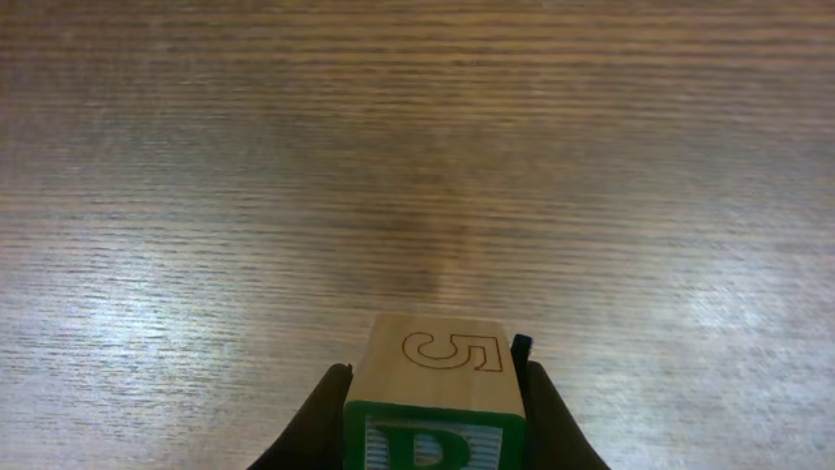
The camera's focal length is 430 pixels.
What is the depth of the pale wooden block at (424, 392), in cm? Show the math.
Actual span: about 3.0 cm
Opposite edges: (349, 392), (518, 392)
Span in the image = 518 - 349 = 169 px
Depth = focal length * actual span / span in the image = 430 * 3.0 / 169 = 7.6 cm
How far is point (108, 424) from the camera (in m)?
0.154
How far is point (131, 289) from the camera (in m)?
0.133
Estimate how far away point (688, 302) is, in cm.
11.8
